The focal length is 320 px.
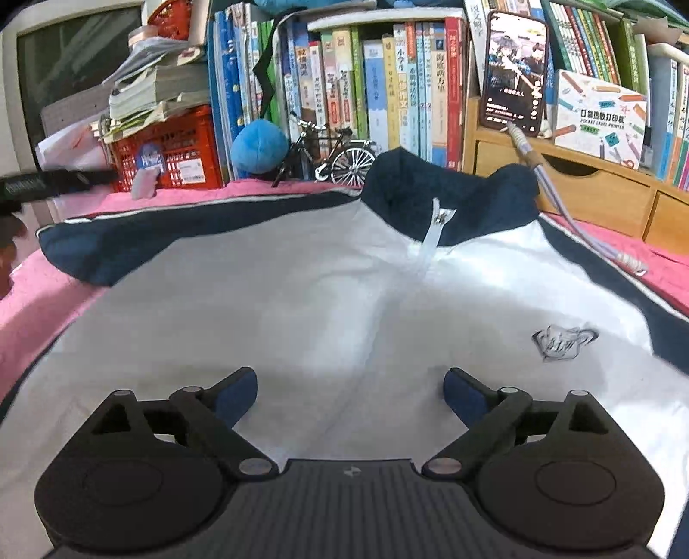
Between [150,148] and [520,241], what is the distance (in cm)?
60.8

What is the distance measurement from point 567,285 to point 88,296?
1.433 feet

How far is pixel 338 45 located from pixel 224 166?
0.25 m

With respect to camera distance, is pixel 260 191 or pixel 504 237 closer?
pixel 504 237

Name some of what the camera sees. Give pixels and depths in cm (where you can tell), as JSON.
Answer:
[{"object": "books", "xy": [379, 82], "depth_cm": 36.5}, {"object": "jacket", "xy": [327, 301]}, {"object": "pink cloth", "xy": [39, 297]}]

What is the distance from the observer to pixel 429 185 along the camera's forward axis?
1.049ft

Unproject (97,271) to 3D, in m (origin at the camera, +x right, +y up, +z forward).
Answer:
(-0.285, 0.029, 0.279)

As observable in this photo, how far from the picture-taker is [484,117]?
0.32 metres

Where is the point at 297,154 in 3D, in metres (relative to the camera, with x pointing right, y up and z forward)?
(-0.074, 0.198, 0.414)

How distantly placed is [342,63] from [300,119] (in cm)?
10.2

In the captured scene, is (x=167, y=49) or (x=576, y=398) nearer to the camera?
(x=576, y=398)

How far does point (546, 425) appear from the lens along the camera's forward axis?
2.84 inches

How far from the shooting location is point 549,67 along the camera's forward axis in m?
0.25

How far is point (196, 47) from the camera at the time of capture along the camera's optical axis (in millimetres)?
330

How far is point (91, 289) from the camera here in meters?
0.27

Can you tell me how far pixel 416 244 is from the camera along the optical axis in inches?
10.46

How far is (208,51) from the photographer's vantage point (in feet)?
1.07

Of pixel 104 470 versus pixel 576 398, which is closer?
pixel 104 470
